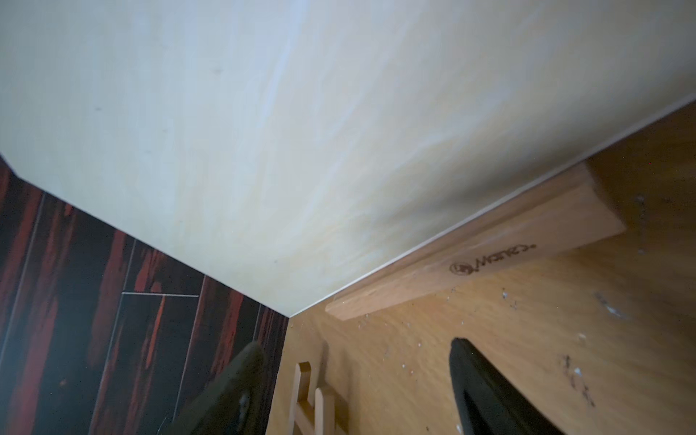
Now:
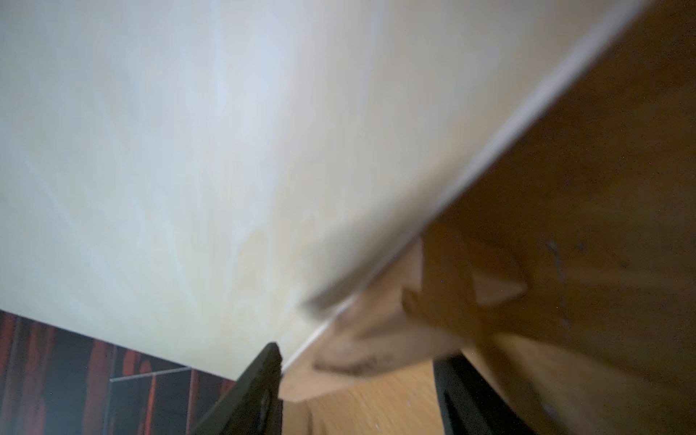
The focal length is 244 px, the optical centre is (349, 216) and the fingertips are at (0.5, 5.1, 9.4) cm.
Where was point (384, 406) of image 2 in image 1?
[430, 328]
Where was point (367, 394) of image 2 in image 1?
[410, 321]
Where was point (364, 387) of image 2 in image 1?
[406, 316]
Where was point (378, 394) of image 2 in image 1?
[425, 319]
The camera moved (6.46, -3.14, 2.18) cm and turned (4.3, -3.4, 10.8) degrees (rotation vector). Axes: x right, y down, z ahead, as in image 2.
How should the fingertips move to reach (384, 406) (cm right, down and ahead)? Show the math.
Match in image 1: (430, 328)
Lens distortion: small
With the camera's turn undone = (430, 328) rotated by (-4.3, 3.4, -10.8) degrees = (472, 334)
Shift in x = 472 - 384 = 88 px
Pixels from centre = 472 - 349 = 123 px
Depth = (focal length * move right - pixels from centre * move ahead) / shift = (244 * 6.46 - 123 * 2.18) / 88 = (1576.24 - 268.14) / 88 = 1308.1 / 88 = 14.9 cm
Right of the camera ~ 2.2 cm
Down from the camera ~ 10.9 cm
Offset = (right, down, depth) - fingertips = (2.2, 10.9, 14.9) - (0.5, 5.1, 9.4) = (1.7, 5.8, 5.5) cm
If I closed now, would that point be between the fingertips? no
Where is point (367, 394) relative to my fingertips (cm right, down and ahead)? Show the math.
Match in image 1: (410, 321)
Lens distortion: small
With the camera's turn undone = (410, 321) rotated by (-4.3, 3.4, -10.8) degrees = (450, 330)
Shift in x = 450 - 367 = 83 px
Pixels from centre = 450 - 349 = 101 px
Depth = (focal length * move right - pixels from centre * move ahead) / shift = (244 * 6.46 - 101 * 2.18) / 83 = (1576.24 - 220.18) / 83 = 1356.06 / 83 = 16.3 cm
Right of the camera ~ 1.2 cm
Down from the camera ~ 11.1 cm
Offset = (right, down, depth) - fingertips = (1.2, 11.1, 16.3) - (0.5, 5.1, 9.4) = (0.7, 6.0, 6.9) cm
If I closed now, would that point be between the fingertips? no
